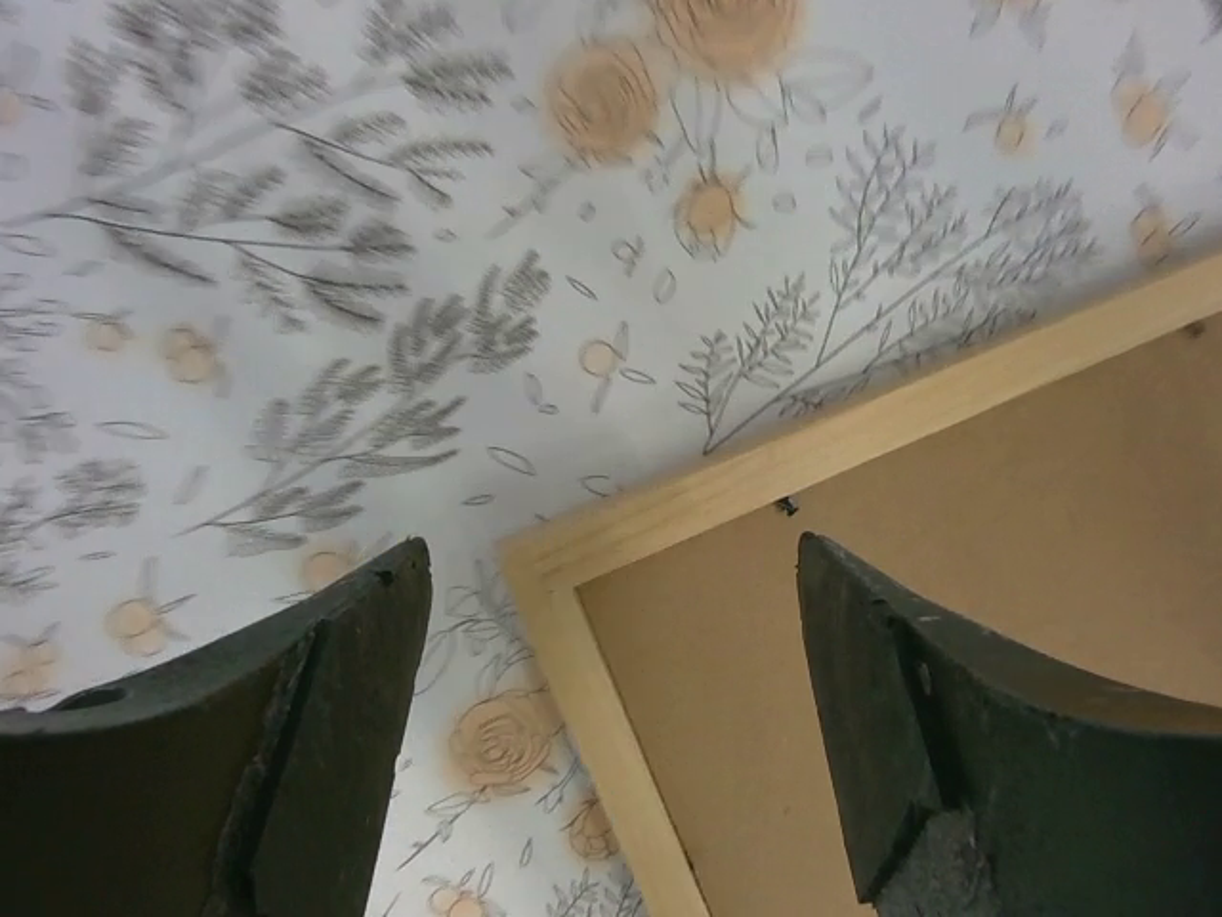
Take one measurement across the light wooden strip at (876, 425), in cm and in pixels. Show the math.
Real span ≈ 1.5 cm
Endpoints: (866, 400), (887, 452)
Apparent span = √((887 - 866)² + (452 - 400)²) = 56 px
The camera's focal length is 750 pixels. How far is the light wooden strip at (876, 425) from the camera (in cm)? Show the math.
Distance from the camera = focal length × real span / apparent span = 750 × 1.5 / 56 = 20.1 cm
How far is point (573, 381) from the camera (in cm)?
19.6
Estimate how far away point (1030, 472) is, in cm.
21.6
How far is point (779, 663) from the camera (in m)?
0.215
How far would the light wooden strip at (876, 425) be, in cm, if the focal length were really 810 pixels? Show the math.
Distance from the camera = focal length × real span / apparent span = 810 × 1.5 / 56 = 21.7 cm
